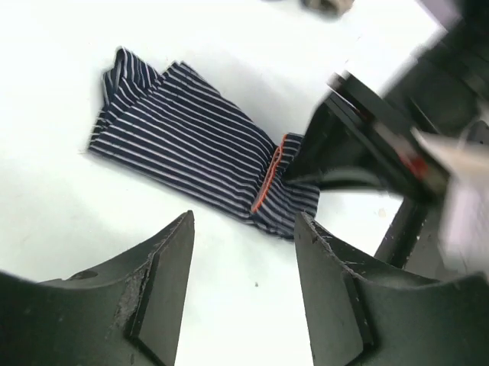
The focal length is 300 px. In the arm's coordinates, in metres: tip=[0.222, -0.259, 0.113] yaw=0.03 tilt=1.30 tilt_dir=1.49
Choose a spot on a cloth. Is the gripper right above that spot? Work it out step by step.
Cloth: at (165, 125)
Spot straight below the gripper: (197, 254)
Error right in the image ≈ -0.038 m
Error up in the image ≈ 0.102 m
Image right, in the arm's axes = (cos(yaw), sin(yaw)) = (cos(0.03), sin(0.03)) = (1.000, 0.030)
Image up, in the arm's axes = (-sin(yaw), cos(yaw)) = (-0.030, 1.000)
Move = error right · image right + error up · image up = -0.038 · (1.000, 0.030) + 0.102 · (-0.030, 1.000) = (-0.041, 0.101) m
Goal = tip + move = (0.222, -0.259) + (-0.041, 0.101) = (0.181, -0.158) m
Length of the move = √((-0.041)² + 0.101²) = 0.109 m
Lined up (within 0.02 m)? 0.109 ≥ 0.02, so no
